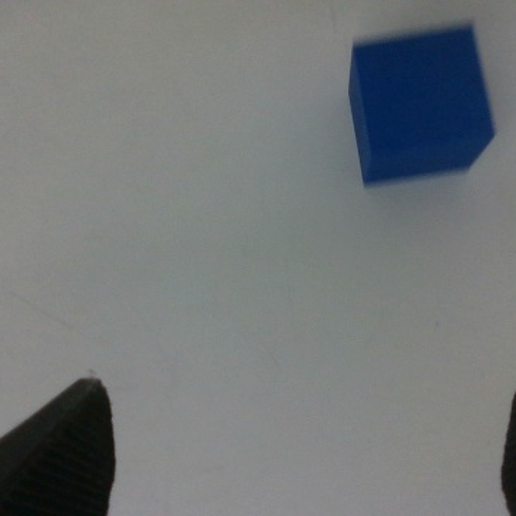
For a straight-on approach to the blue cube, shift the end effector 0.052 m right and 0.047 m up.
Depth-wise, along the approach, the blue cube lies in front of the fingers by 0.167 m.
